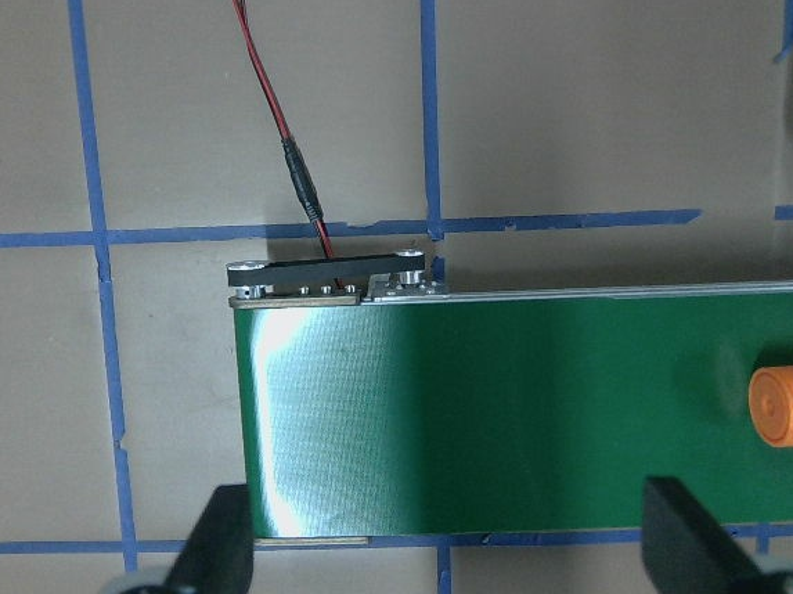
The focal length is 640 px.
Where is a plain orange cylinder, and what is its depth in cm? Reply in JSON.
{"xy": [789, 396], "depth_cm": 36.4}
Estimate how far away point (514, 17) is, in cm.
43.4
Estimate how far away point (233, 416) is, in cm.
47.8
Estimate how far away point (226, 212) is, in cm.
45.6
